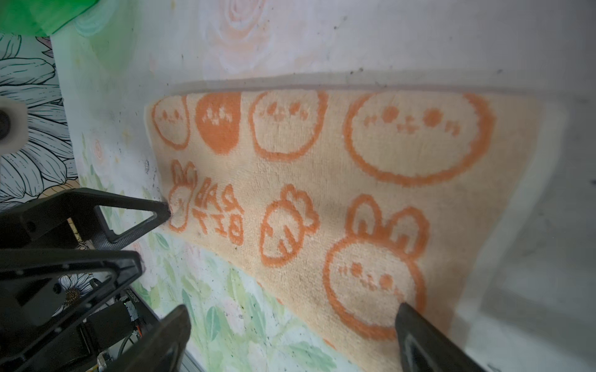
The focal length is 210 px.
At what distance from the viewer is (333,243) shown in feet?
0.39

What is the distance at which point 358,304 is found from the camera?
11.8cm

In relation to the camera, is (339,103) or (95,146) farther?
(95,146)

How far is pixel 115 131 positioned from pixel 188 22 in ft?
0.73

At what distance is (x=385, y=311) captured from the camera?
11.0 centimetres

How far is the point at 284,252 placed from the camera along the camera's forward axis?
142 mm

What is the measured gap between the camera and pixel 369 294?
0.11 metres

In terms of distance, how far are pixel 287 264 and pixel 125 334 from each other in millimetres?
385

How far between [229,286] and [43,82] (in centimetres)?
61.2

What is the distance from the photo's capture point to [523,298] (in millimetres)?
88

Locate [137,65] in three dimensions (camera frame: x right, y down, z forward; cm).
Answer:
(-17.1, -13.6, 23.2)

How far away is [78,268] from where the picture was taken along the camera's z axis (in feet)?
0.37

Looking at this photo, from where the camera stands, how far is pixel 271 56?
0.13 metres

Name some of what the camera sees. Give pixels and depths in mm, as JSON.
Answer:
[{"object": "towel", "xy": [322, 193], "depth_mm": 116}]

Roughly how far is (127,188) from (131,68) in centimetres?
16.3

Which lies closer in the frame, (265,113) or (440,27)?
(440,27)

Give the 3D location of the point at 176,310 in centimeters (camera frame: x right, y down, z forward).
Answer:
(-4.8, 4.4, 8.7)

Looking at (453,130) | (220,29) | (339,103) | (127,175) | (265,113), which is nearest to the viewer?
(453,130)
